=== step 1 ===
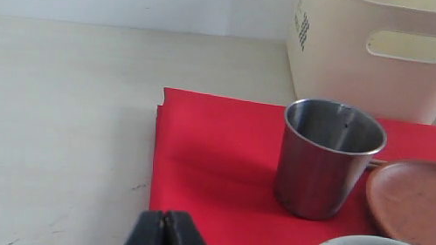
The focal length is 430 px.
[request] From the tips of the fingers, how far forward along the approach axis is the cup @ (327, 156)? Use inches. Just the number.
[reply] 7.4
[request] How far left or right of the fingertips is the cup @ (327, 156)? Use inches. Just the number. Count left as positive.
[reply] -4.6
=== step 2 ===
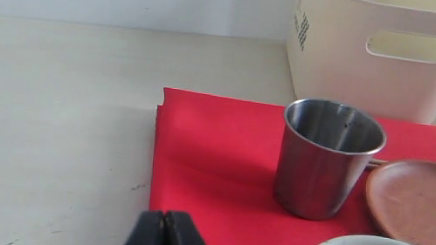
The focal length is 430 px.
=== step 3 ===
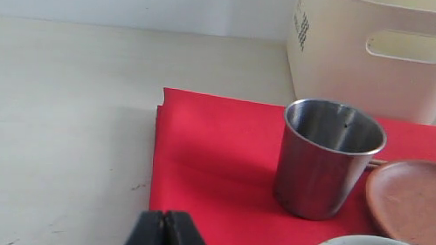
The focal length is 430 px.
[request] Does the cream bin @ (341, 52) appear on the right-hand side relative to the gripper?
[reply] Yes
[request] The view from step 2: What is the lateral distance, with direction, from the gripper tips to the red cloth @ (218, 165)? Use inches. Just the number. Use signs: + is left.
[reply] -1.9
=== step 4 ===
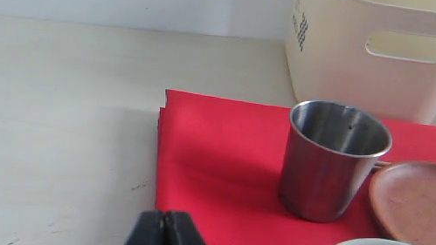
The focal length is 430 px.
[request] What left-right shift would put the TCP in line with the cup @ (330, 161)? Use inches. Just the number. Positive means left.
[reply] -4.7
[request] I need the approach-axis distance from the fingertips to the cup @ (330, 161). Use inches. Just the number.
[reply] 7.4
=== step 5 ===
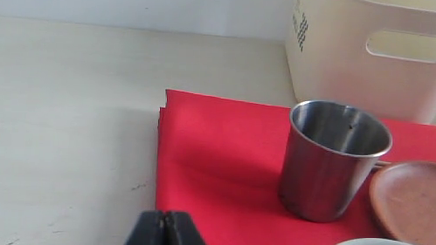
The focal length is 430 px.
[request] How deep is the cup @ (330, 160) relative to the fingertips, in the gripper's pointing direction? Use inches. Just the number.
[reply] 7.4
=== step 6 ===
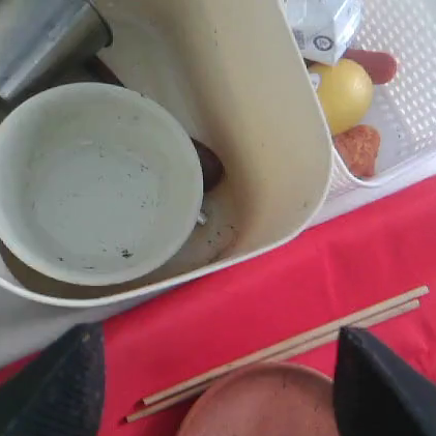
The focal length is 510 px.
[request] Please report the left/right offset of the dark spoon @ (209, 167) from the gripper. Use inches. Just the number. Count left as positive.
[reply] 0.4
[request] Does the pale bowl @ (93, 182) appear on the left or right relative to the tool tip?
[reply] left
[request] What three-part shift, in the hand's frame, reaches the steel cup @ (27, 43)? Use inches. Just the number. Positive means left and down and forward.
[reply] 4.6, -2.6, 8.9
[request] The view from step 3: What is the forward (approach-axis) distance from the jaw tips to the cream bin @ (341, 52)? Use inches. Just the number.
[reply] 13.7
